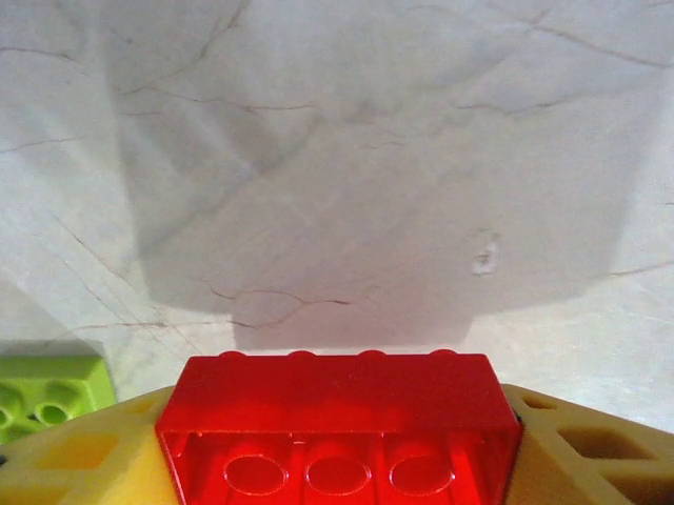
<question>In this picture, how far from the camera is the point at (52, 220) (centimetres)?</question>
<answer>~10.1 cm.</answer>
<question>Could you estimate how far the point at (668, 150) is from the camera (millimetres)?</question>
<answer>~94 mm.</answer>
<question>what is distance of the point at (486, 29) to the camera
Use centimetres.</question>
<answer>~8.4 cm.</answer>
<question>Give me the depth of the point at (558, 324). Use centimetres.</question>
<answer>~11.3 cm.</answer>
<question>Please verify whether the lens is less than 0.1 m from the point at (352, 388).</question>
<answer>Yes.</answer>
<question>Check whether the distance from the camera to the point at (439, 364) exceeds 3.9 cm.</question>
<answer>Yes.</answer>
